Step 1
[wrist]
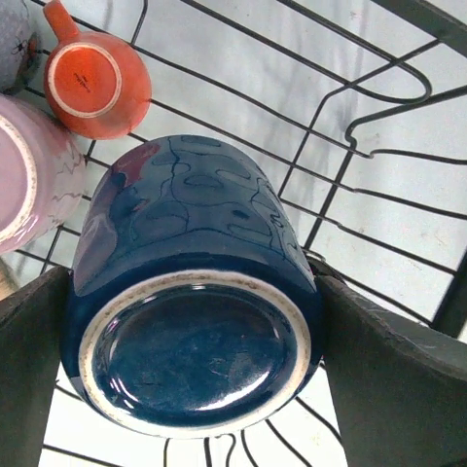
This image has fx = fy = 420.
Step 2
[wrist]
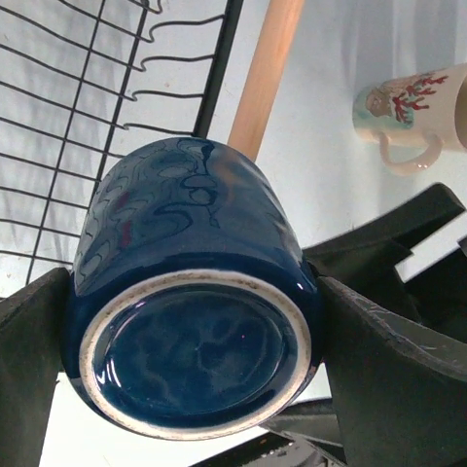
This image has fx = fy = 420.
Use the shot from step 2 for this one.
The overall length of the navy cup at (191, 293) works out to 0.109 m.
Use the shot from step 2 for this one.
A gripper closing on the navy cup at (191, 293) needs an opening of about 0.071 m.
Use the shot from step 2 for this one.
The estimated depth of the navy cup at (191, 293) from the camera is 0.113 m.
